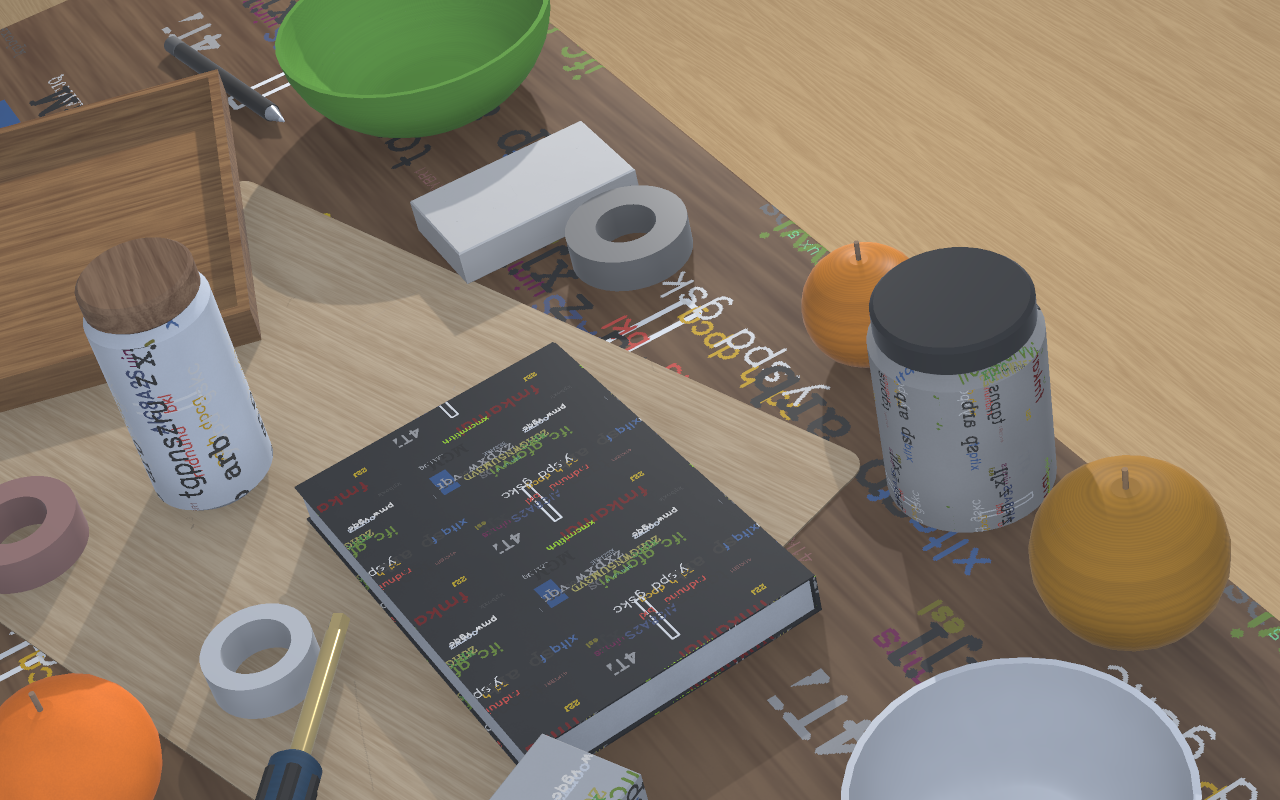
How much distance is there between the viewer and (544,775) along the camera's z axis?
88.5 centimetres

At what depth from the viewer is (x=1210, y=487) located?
6.577 ft

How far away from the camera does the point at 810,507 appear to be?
40.25 inches

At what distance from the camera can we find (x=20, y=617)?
41.77 inches

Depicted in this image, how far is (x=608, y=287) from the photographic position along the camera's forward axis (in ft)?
3.824

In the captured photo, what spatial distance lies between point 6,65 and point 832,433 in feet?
2.203

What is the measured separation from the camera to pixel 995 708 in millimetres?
896

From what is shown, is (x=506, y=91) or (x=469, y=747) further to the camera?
(x=506, y=91)

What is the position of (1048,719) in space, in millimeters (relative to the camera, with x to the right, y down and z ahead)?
(161, 126, 892)

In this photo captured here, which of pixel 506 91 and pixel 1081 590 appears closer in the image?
pixel 1081 590

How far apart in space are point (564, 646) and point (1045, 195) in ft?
4.933

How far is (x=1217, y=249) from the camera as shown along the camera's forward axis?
7.355 ft

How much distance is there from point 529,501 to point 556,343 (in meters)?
0.110

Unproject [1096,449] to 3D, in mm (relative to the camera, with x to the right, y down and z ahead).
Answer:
(416, 45, 2065)

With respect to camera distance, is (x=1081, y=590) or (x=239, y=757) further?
(x=239, y=757)

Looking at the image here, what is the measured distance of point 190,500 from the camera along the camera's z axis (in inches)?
42.60

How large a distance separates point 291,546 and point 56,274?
28.8 cm
